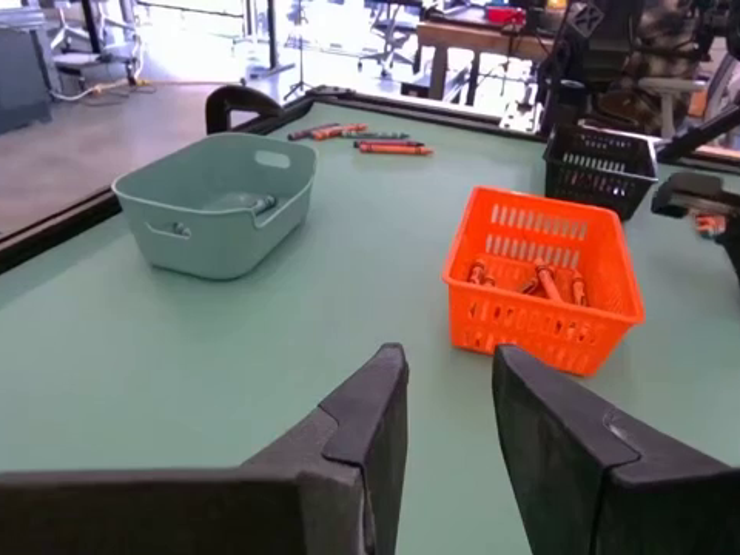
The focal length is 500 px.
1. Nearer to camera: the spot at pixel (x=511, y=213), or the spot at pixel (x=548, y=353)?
spot at pixel (x=548, y=353)
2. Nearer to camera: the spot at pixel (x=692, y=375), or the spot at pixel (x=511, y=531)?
spot at pixel (x=511, y=531)
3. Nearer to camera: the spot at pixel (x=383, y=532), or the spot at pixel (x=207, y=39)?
spot at pixel (x=383, y=532)
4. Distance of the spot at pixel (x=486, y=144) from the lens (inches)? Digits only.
28.0
